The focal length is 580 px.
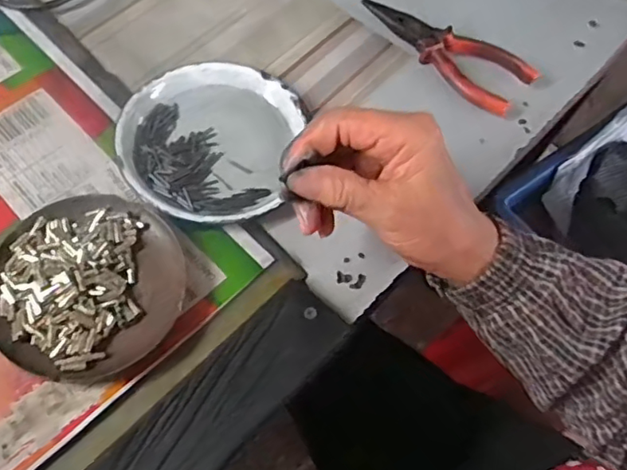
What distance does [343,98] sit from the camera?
0.452 meters

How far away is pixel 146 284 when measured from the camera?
0.349 m

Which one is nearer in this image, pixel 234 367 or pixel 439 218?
pixel 439 218

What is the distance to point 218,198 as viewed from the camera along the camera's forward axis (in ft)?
1.271

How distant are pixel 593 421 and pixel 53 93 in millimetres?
429

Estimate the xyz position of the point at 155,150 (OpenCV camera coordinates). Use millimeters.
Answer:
(-110, -58, 397)

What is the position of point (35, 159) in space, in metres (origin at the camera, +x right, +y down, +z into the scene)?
(-0.192, -0.052, 0.390)

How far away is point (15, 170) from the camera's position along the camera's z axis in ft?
1.260

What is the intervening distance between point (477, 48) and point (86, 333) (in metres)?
0.359

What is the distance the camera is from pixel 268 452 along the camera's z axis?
0.921 metres

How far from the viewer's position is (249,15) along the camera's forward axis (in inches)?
18.57

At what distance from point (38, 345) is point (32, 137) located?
160mm

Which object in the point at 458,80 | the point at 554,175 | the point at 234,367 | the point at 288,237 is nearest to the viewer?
the point at 234,367

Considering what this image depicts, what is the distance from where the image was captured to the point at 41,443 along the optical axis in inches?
12.11

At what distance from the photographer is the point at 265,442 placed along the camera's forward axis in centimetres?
92.5

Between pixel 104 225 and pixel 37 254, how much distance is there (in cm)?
4.3

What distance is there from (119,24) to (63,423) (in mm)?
310

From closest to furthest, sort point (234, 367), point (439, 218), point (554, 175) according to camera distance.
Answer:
1. point (439, 218)
2. point (234, 367)
3. point (554, 175)

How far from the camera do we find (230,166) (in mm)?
400

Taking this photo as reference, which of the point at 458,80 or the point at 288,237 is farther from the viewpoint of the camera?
the point at 458,80

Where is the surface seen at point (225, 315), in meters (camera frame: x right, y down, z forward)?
(-0.054, 0.050, 0.355)

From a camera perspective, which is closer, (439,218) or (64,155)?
(439,218)

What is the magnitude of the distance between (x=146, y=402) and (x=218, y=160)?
16.8cm
